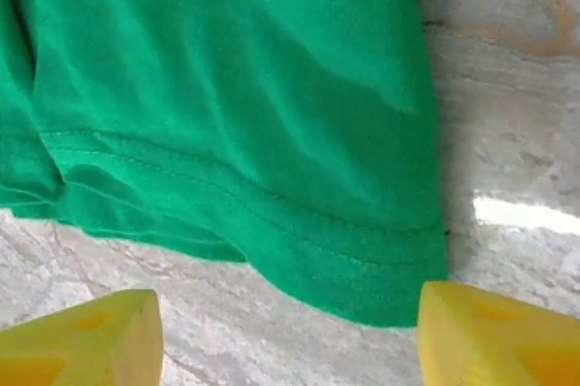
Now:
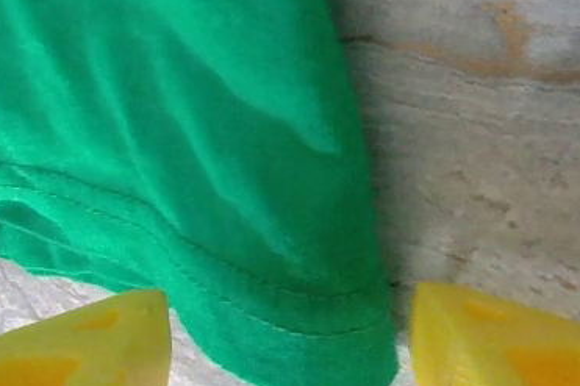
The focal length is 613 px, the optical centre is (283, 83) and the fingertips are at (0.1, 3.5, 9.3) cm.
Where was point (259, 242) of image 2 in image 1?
[340, 188]
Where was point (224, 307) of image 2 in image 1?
[304, 245]
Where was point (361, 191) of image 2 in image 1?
[432, 147]
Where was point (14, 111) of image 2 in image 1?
[103, 82]
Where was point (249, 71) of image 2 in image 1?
[341, 45]
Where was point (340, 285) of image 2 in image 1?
[411, 223]
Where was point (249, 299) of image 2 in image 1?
[329, 237]
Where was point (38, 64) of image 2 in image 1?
[132, 41]
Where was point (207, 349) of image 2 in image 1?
[283, 286]
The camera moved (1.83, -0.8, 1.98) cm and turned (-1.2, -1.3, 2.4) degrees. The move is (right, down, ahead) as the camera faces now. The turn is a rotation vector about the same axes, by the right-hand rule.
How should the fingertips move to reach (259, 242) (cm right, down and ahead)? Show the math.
In image 1: (340, 188)
Lens distortion: small
With the camera's turn undone = (340, 188) rotated by (1.2, 1.3, -2.4) degrees = (358, 172)
Parallax in x = 358 - 259 = 99 px
Pixels from centre = 358 - 283 = 75 px
Depth = (focal length × move right - pixels from centre × move ahead) / parallax = (613 × 1.83 - 75 × 1.98) / 99 = (1121.79 - 148.5) / 99 = 973.29 / 99 = 9.8 cm
Right of the camera = (x - centre x) × depth / focal length = (259 - 283) × 9.8 / 613 = -0.4 cm
Down from the camera = (y - centre y) × depth / focal length = (242 - 83) × 9.8 / 613 = 2.5 cm
Offset = (right, down, depth) - fingertips = (-0.4, 2.5, 9.8) - (0.1, 3.5, 9.3) = (-0.5, -1.0, 0.5) cm
Between the fingers? maybe
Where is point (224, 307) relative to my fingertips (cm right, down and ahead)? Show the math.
In image 1: (304, 245)
Lens distortion: small
With the camera's turn undone = (304, 245) rotated by (1.2, 1.3, -2.4) degrees = (324, 230)
Parallax in x = 324 - 224 = 100 px
Pixels from centre = 324 - 283 = 41 px
Depth = (focal length × move right - pixels from centre × move ahead) / parallax = (613 × 1.83 - 41 × 1.98) / 100 = (1121.79 - 81.18) / 100 = 1040.61 / 100 = 10.4 cm
Right of the camera = (x - centre x) × depth / focal length = (224 - 283) × 10.4 / 613 = -1.0 cm
Down from the camera = (y - centre y) × depth / focal length = (307 - 83) × 10.4 / 613 = 3.8 cm
Offset = (right, down, depth) - fingertips = (-1.0, 3.8, 10.4) - (0.1, 3.5, 9.3) = (-1.1, 0.3, 1.1) cm
Between the fingers? maybe
